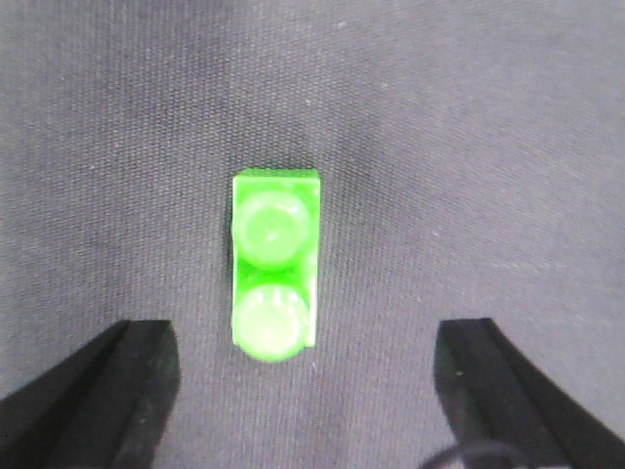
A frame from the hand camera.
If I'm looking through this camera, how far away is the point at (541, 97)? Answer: 18.2 cm
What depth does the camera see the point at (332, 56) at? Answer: 19.2 cm
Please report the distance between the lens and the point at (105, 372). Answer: 8.9 cm
